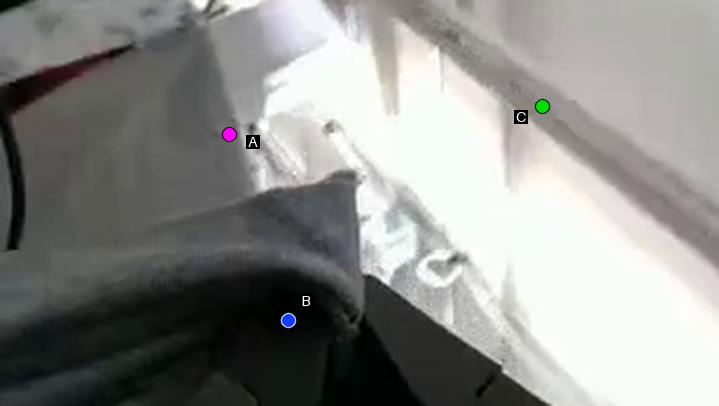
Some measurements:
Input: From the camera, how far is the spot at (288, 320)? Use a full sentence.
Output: Along the camera's viewing axis, the spot at (288, 320) is 0.09m out.
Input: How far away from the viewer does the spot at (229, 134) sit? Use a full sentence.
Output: Judging by eye, the spot at (229, 134) is 2.36m from the camera.
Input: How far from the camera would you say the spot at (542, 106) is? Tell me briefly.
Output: The spot at (542, 106) lies at roughly 2.83m from the camera.
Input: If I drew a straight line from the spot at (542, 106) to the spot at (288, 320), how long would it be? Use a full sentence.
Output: The vector from the spot at (542, 106) to the spot at (288, 320) has a length of 2.84m.
